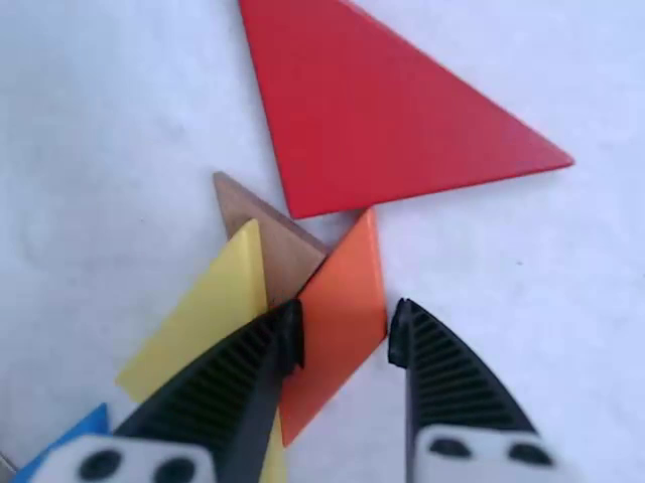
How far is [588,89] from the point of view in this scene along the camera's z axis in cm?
9.0

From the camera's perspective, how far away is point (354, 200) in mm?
100

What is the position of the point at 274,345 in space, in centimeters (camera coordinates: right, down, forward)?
(-1.0, 2.5, 10.4)

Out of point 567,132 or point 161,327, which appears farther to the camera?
point 161,327

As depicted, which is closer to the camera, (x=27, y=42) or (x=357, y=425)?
(x=27, y=42)

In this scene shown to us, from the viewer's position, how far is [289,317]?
0.355 ft

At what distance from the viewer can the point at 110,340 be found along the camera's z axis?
127 millimetres

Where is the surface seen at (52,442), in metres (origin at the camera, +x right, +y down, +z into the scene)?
(-0.083, 0.066, 0.144)

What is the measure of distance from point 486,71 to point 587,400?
8.5cm

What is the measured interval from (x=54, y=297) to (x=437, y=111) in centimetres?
10.8

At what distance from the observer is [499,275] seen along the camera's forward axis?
107 mm

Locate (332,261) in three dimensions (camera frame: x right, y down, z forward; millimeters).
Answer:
(4, 6, 110)

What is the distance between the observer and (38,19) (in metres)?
0.098

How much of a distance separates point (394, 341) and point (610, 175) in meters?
0.058

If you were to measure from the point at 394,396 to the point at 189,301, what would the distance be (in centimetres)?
5.9

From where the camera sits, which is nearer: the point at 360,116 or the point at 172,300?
the point at 360,116

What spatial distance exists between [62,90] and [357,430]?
113mm

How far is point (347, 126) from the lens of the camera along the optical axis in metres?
0.096

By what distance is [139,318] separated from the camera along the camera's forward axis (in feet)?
0.403

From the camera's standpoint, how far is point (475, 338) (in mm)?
113
